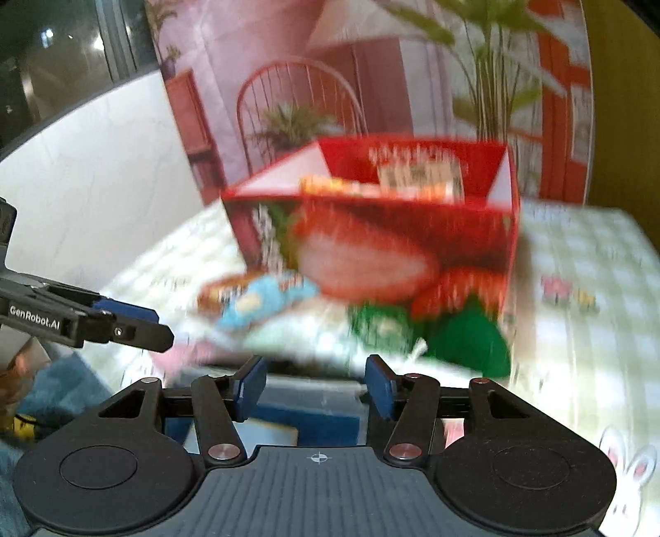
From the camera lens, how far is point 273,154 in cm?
85.0

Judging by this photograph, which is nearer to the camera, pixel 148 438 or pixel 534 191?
pixel 148 438

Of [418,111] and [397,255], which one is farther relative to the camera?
[418,111]

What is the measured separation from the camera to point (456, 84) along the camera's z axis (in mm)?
469

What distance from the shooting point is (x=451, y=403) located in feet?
0.263

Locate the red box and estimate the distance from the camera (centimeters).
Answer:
[371,231], 26.5 centimeters

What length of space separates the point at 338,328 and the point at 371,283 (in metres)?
0.058

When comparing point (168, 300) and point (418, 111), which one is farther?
point (418, 111)

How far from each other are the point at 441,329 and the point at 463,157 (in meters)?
0.269

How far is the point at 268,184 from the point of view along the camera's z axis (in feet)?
1.317

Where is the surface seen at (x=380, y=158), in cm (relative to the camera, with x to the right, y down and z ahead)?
(10.2, -19.9, 44.1)

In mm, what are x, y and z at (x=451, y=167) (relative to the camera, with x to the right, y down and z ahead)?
(198, -172, 387)

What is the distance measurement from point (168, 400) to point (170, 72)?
3.942 ft

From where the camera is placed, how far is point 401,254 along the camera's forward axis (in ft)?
0.862

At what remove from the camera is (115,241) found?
1.100 meters

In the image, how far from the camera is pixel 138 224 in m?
1.144

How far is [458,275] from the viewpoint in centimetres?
24.1

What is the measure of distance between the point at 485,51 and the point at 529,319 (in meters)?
0.510
